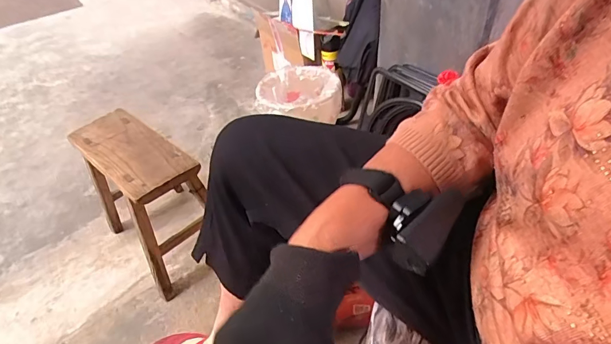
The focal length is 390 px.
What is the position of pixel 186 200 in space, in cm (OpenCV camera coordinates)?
(-33.3, 7.9, 110.4)

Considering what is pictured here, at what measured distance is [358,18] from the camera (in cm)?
103.8

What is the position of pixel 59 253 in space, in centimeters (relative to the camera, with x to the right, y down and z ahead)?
(-63.7, 21.0, 102.4)

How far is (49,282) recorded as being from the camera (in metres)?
0.953

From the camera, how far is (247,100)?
1427 mm

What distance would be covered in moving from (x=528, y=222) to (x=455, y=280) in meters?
0.145

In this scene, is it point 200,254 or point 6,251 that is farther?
point 6,251

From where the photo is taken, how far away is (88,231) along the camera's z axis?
1.077 metres

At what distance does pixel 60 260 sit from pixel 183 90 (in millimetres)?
760

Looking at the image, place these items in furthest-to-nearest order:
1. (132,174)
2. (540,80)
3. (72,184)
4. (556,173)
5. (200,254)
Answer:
(72,184) > (132,174) > (200,254) > (540,80) > (556,173)

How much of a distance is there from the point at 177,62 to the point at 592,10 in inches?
65.14

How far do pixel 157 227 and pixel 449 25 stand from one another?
0.837 metres

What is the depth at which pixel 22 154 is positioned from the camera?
1347 mm

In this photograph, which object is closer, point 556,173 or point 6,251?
point 556,173

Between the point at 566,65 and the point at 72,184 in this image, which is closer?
the point at 566,65

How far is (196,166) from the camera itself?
773mm

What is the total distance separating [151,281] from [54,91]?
1.073 metres

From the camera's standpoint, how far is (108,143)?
86.3 centimetres

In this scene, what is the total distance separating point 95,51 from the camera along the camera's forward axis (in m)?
1.723

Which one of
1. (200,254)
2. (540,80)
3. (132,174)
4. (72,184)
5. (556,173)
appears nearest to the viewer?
(556,173)

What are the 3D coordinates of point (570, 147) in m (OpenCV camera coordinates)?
(0.145, -0.013, 0.216)

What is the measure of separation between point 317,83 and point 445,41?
39.5 cm

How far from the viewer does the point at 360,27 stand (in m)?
1.022
